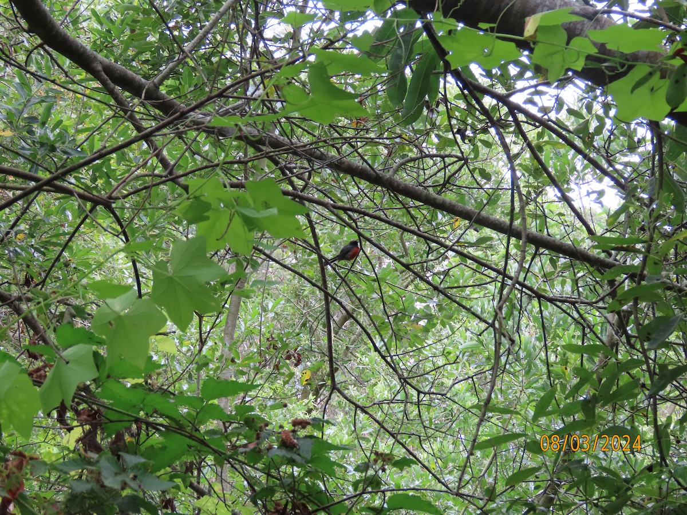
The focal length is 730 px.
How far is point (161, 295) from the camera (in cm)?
69.5
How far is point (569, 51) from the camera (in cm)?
74.2
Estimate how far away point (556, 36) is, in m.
0.726
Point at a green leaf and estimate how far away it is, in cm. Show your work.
Position in the image: (186, 282)
Edges: (177, 326), (195, 237)
Size in the image = sqrt((195 - 177)^2 + (326 - 237)^2) = 91 px
Actual size ≈ 8.6 cm
Depth = focal length * actual size / size in the image = 730 * 8.6 / 91 = 69.0 cm
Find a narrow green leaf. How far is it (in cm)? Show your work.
Position in the image: (419, 88)
Edges: (406, 124), (432, 51)
Size in the image = sqrt((432 - 406)^2 + (124 - 51)^2) = 77 px
Actual size ≈ 11.6 cm
Depth = focal length * actual size / size in the image = 730 * 11.6 / 77 = 110.0 cm
